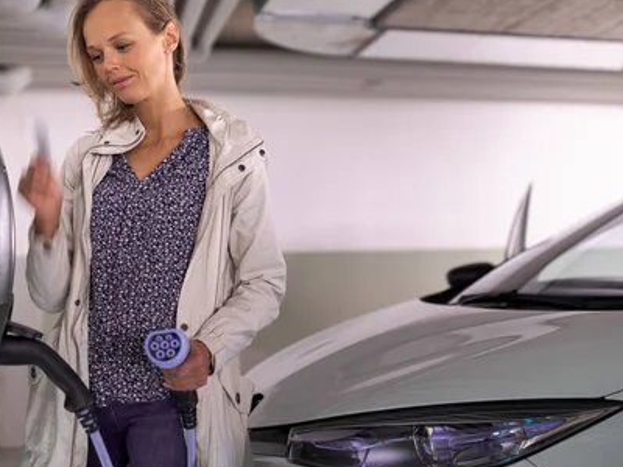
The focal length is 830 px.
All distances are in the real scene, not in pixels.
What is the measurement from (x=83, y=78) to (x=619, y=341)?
3.37 feet

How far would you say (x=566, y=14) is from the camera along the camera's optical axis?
173 inches

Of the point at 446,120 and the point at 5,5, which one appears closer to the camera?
the point at 5,5

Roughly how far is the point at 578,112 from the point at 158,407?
18.0ft

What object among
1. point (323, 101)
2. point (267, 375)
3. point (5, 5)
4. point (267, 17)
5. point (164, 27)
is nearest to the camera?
point (164, 27)

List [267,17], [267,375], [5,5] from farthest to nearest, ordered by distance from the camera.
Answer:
[267,17]
[5,5]
[267,375]

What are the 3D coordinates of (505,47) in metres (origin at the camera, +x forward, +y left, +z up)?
(4.98, -1.17, 1.13)

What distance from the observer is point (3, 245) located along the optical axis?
37.9 inches

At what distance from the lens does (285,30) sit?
14.2 feet

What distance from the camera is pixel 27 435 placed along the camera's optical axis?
1.31m

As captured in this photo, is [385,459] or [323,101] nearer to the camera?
[385,459]

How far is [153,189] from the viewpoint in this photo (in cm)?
128

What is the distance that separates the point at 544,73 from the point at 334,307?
215 centimetres

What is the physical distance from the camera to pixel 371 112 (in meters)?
5.65

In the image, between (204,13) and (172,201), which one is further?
(204,13)

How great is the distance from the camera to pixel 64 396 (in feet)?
4.10

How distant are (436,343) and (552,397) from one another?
33 centimetres

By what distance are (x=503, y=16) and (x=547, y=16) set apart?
0.24 metres

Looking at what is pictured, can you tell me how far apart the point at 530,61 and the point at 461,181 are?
0.97m

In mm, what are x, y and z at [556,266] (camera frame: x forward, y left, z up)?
(2611, -778, -106)

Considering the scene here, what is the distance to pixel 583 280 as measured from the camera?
221cm

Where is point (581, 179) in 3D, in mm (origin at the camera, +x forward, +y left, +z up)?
(6125, -2013, 400)

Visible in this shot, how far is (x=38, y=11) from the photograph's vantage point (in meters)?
3.65
